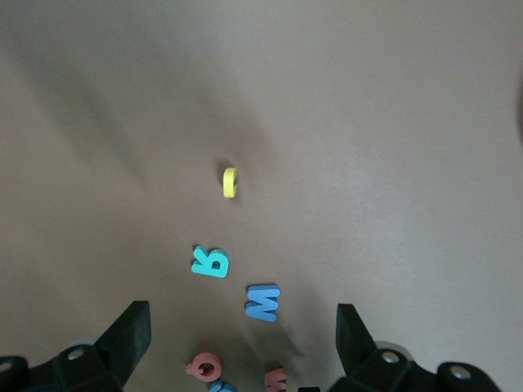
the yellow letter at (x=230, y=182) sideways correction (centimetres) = left 1.7
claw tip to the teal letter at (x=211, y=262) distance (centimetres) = 14.1
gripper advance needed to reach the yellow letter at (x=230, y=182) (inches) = 4.2
